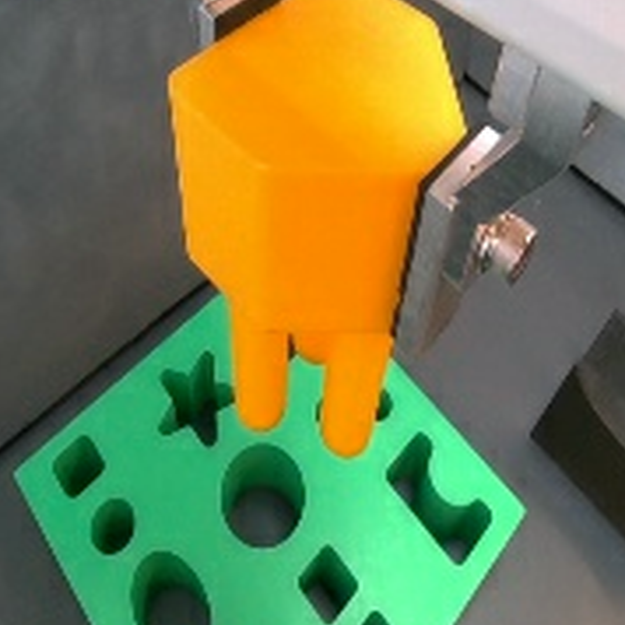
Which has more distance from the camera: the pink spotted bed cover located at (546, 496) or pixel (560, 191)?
I can't spot any pink spotted bed cover.
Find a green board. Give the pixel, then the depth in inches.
(433, 609), 12 inches
